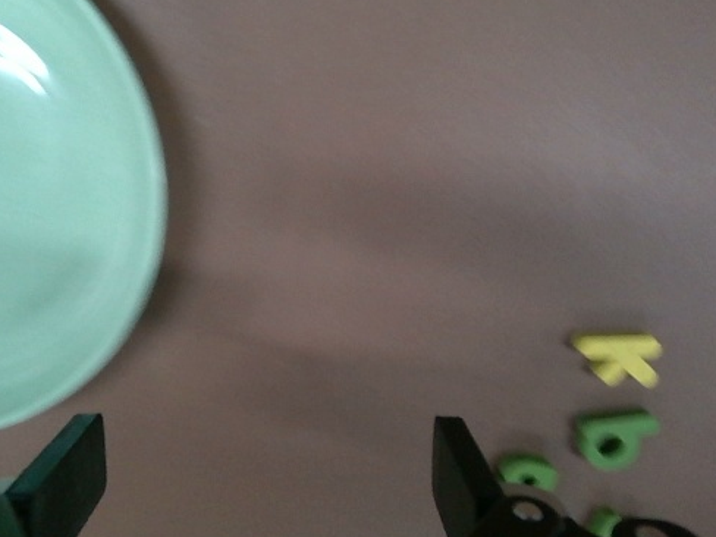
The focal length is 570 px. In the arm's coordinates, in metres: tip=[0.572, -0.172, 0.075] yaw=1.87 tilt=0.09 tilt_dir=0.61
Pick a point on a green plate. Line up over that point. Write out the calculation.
Green plate: pixel (52, 314)
Going straight down, the gripper lands at: (274, 346)
Gap right in the image ≈ -0.090 m
Gap up in the image ≈ 0.019 m
Image right, in the arm's axes = (cos(yaw), sin(yaw)) = (cos(1.87), sin(1.87)) = (-0.295, 0.956)
Image up, in the arm's axes = (-sin(yaw), cos(yaw)) = (-0.956, -0.295)
Move = gap right · image right + gap up · image up = -0.090 · (-0.295, 0.956) + 0.019 · (-0.956, -0.295) = (0.008, -0.092) m
Target = tip + move = (0.572, -0.172) + (0.008, -0.092) = (0.580, -0.264) m
Distance to move = √(0.008² + (-0.092)²) = 0.092 m
Lined up before the move (within 0.02 m)? 0.092 ≥ 0.02, so no
